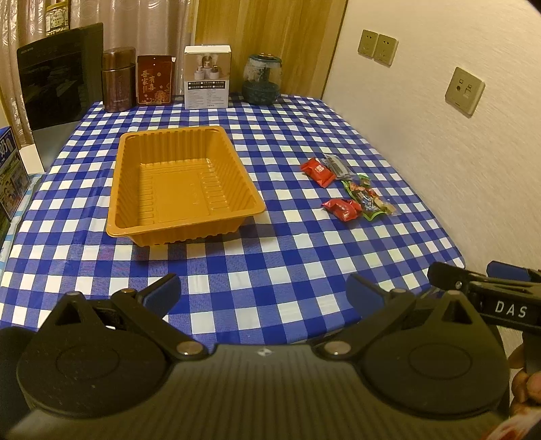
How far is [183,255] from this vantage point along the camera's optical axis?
340 mm

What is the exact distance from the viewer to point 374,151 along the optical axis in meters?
0.665

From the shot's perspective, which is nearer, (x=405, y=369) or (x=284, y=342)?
(x=405, y=369)

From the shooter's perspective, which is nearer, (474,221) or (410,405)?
(410,405)

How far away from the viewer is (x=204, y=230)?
34.4 centimetres

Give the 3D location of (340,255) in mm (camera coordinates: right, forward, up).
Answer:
(122, 382, -64)

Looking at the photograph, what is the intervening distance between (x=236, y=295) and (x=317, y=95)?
868mm

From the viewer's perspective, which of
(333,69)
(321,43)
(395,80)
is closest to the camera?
(395,80)

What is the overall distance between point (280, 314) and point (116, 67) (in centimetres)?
74.2

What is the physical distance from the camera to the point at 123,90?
0.597 m

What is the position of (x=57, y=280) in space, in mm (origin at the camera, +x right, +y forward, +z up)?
(-291, 260, -93)

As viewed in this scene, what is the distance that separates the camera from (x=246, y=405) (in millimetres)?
41

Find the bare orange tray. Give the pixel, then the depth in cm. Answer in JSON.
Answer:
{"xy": [184, 234], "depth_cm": 33.8}

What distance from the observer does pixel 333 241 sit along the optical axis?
0.400 m

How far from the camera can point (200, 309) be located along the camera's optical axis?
11.30 inches

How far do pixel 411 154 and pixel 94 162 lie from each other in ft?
2.467

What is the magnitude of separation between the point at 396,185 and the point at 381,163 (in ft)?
0.292

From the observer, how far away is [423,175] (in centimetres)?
52.7
